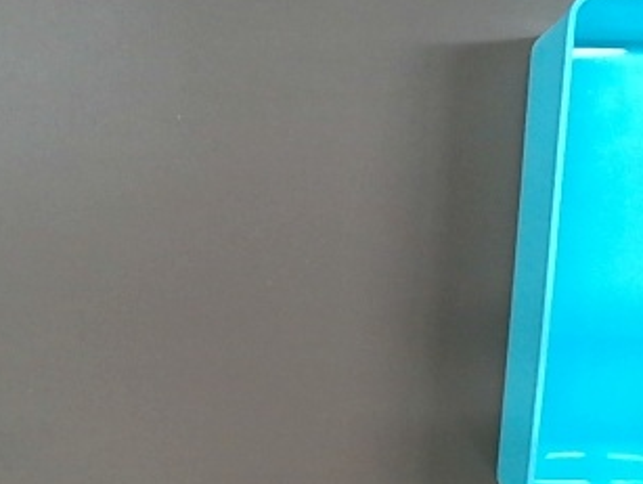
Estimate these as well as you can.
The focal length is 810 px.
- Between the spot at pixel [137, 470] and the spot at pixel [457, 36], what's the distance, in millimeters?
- 358 millimeters
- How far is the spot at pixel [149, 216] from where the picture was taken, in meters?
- 0.530 meters
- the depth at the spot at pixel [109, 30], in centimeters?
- 51.7 centimeters
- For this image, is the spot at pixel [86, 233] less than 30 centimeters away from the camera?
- nope
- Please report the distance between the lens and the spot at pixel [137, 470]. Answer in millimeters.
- 549 millimeters
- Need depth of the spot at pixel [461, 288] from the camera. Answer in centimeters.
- 54.1 centimeters
